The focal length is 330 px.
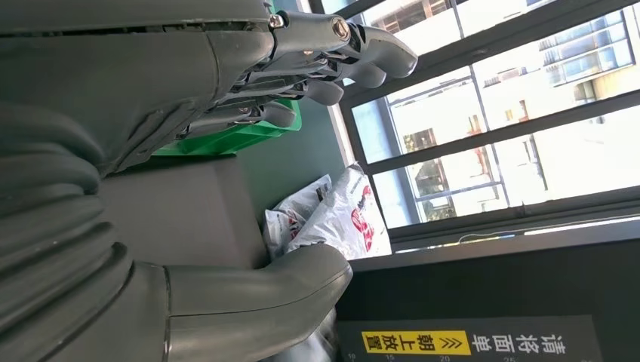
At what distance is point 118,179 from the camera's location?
0.231 metres

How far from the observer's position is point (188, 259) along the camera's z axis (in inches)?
10.68
